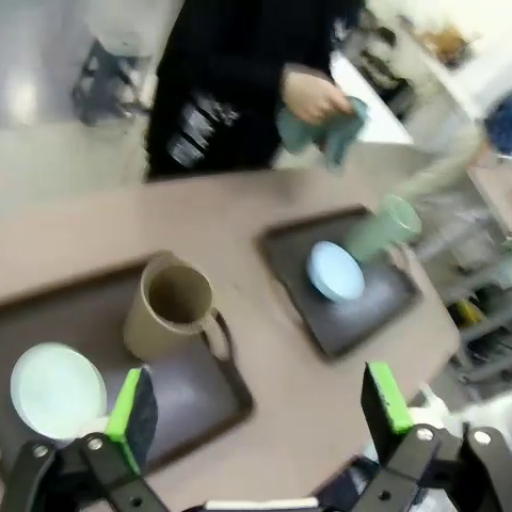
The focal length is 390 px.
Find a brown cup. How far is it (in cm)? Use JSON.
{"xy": [172, 309], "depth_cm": 50.6}
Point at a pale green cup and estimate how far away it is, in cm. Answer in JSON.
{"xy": [395, 224], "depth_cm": 77.9}
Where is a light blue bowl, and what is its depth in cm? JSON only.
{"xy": [335, 274], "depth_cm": 74.7}
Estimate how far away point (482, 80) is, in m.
3.027
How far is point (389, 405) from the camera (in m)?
0.108
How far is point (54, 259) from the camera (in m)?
0.506
